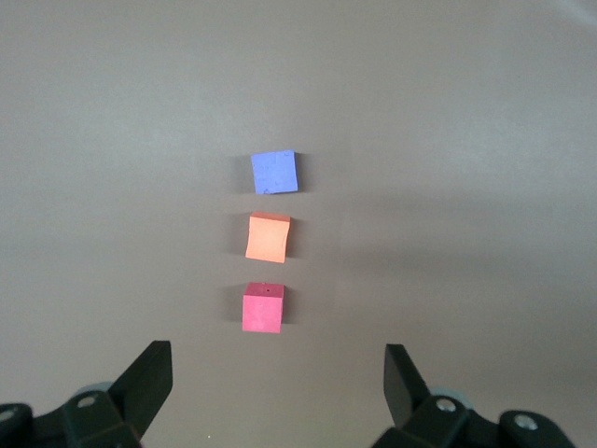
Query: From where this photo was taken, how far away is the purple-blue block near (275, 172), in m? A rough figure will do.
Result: 0.52 m from the camera.
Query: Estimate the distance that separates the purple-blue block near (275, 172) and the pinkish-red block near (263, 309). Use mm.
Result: The distance is about 210 mm.
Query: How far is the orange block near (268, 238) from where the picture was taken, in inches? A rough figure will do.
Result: I'd estimate 21 in.
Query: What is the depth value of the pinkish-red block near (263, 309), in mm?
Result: Approximately 559 mm.
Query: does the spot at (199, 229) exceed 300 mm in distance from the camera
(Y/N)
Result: Y
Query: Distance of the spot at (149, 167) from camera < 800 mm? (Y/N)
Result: Y
